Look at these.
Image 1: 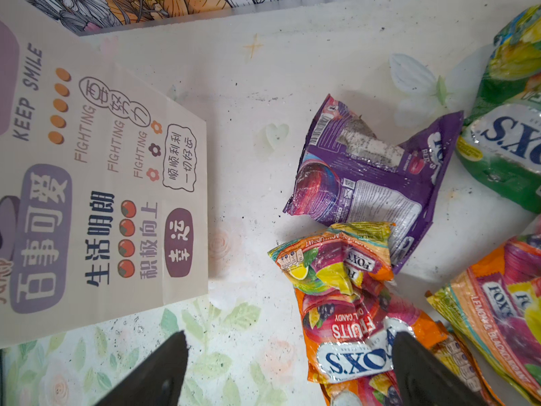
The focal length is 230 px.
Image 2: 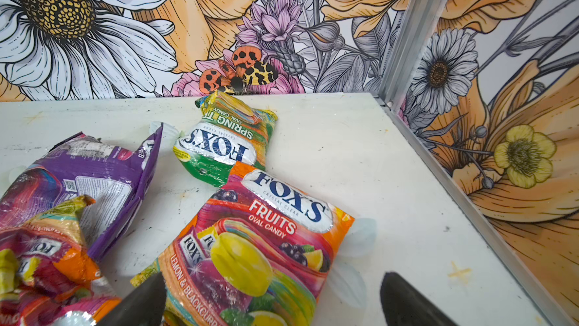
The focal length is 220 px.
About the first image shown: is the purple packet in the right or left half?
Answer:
right
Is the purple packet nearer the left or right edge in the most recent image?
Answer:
left
